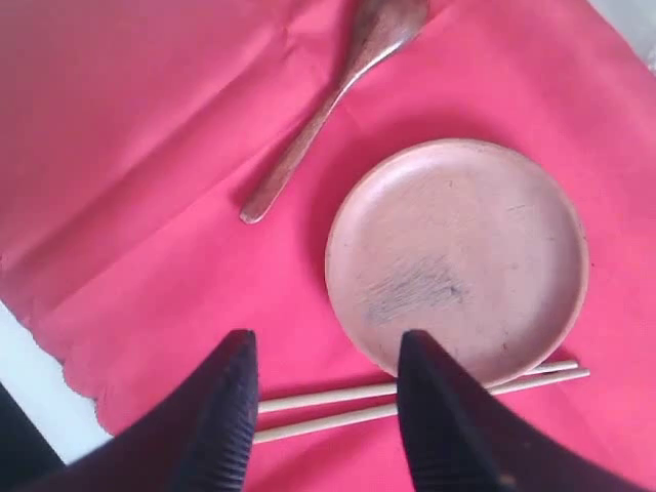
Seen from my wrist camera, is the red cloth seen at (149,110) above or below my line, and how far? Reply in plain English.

In the wrist view, the vertical jog that puts the tool tip in line with the red cloth is 1.2 inches up.

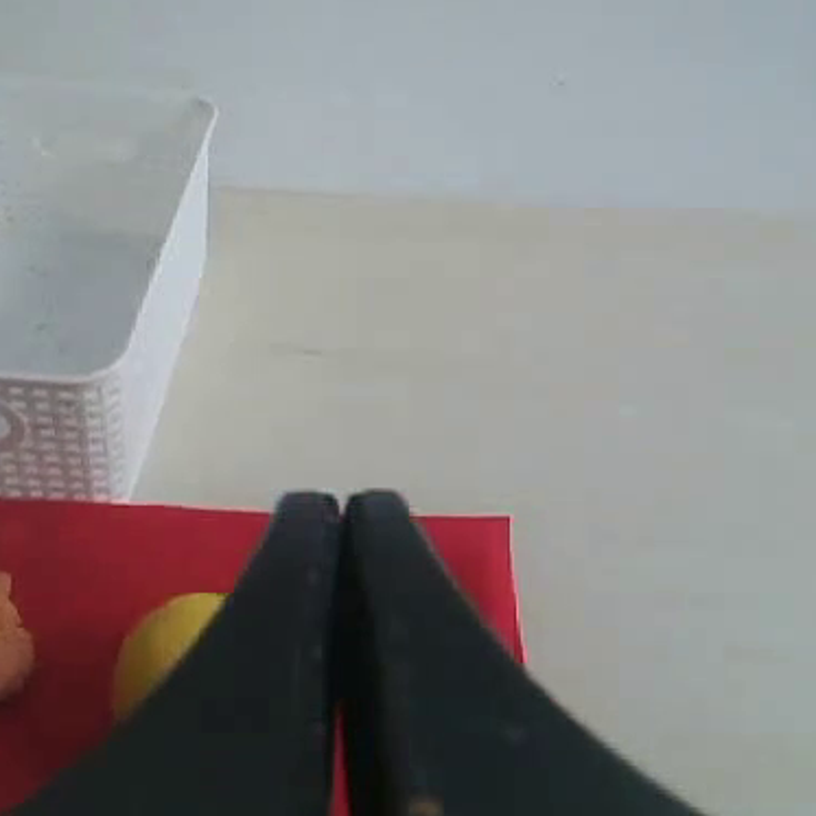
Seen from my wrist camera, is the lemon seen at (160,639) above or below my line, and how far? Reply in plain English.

In the wrist view, the vertical jog that puts the tool tip in line with the lemon seen at (160,639) is 6.3 inches down.

